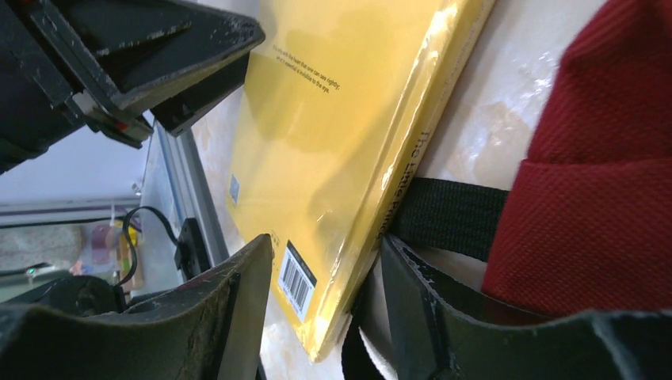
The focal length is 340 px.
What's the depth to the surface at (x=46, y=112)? 6.5 in.
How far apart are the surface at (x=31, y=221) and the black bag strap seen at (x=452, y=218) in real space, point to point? 27.1 in.
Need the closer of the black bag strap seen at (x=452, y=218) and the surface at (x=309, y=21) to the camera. The black bag strap seen at (x=452, y=218).
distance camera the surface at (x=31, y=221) 21.6 in.
